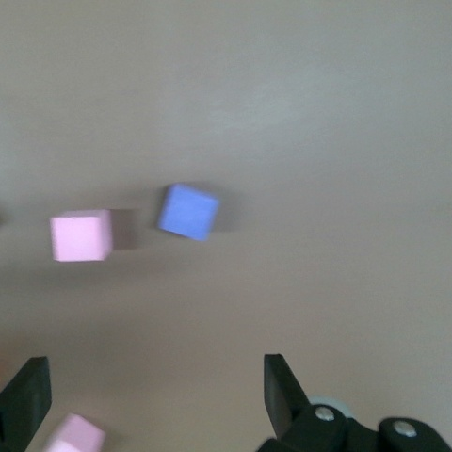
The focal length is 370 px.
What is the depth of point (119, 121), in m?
0.510
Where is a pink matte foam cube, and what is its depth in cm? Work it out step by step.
Pixel: (76, 435)
Edges: (54, 433), (104, 433)
Size in the image = 104 − 54 = 50 px
True size ≈ 8.1 cm
Depth = focal length × true size ÷ size in the image = 370 × 8.1 ÷ 50 = 59.9 cm
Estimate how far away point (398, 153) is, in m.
0.505
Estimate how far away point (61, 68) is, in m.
0.499
